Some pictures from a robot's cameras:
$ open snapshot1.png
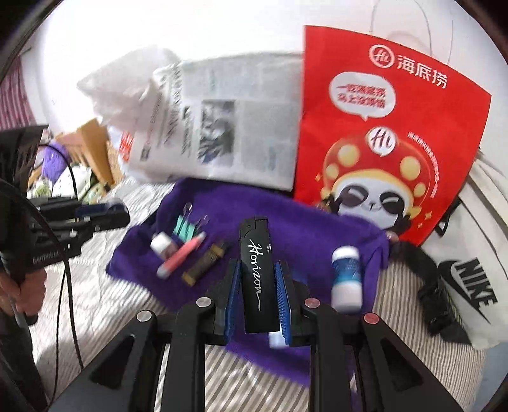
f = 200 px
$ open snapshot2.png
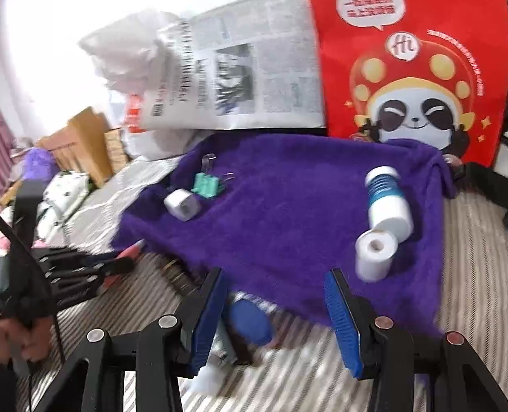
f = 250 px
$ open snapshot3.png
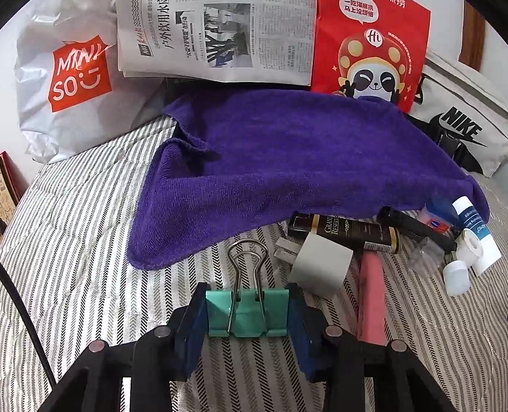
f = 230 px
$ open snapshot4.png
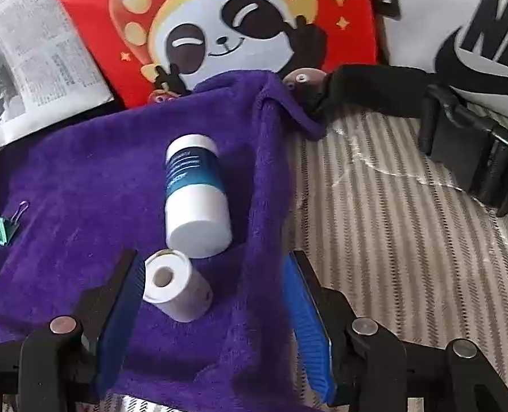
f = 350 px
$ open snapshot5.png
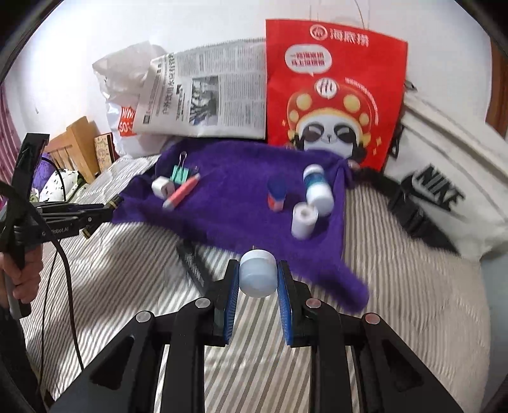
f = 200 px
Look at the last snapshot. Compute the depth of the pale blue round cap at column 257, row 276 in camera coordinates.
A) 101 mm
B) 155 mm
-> A)
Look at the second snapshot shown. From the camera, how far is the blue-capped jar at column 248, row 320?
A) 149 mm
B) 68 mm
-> A)
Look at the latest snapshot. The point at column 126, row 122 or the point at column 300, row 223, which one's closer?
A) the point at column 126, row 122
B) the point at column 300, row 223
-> B)
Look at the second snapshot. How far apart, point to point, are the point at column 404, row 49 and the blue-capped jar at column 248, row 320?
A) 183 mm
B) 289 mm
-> B)
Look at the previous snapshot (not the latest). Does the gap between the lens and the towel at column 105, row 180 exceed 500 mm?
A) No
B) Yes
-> A)
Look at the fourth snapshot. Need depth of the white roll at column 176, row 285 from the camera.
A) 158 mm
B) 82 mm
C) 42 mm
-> A)
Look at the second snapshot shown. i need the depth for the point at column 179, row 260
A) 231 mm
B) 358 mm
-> A)
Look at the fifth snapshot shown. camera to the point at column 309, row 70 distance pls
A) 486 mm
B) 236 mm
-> B)
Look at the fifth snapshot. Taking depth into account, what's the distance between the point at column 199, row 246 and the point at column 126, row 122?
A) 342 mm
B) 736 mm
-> A)
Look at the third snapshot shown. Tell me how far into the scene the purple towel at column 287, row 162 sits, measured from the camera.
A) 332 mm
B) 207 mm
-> B)
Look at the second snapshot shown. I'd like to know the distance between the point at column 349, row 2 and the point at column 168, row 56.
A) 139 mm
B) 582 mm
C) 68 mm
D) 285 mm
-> D)
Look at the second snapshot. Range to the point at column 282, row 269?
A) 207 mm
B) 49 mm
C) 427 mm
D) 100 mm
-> A)
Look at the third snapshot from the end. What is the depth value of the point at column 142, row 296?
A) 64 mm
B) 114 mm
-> B)
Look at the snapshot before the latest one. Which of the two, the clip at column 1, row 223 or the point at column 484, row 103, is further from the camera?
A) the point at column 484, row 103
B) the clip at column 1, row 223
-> B)
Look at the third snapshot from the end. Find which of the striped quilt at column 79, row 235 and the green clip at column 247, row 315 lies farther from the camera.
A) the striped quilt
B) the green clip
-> A)
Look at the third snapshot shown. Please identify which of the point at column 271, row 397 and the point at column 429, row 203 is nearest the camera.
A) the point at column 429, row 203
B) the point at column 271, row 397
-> B)
